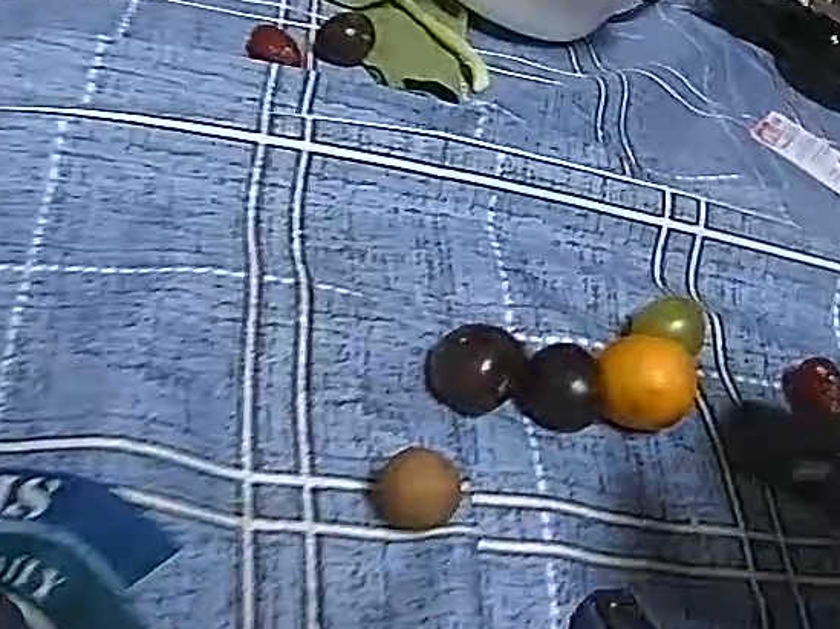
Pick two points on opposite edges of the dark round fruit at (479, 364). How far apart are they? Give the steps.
Actual size: about 2.9 cm
Opposite edges: (437, 397), (515, 338)
Apparent size = sqrt((515 - 437)^2 + (397 - 338)^2) = 98 px
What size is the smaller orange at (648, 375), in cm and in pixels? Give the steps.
Actual size: about 2.9 cm
Opposite edges: (648, 335), (648, 432)
Apparent size = 432 - 335 = 97 px
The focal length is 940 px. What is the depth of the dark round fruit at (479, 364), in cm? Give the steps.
Distance from the camera = focal length * actual size / apparent size = 940 * 2.9 / 98 = 27.8 cm
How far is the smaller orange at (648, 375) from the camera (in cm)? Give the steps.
Distance from the camera = focal length * actual size / apparent size = 940 * 2.9 / 97 = 28.1 cm
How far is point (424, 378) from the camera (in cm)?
28.0
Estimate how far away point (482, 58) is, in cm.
43.9
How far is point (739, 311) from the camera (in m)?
0.343
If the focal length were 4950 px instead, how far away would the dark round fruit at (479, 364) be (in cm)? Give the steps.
Distance from the camera = focal length * actual size / apparent size = 4950 * 2.9 / 98 = 146.5 cm
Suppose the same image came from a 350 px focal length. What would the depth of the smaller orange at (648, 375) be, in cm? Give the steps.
Distance from the camera = focal length * actual size / apparent size = 350 * 2.9 / 97 = 10.5 cm
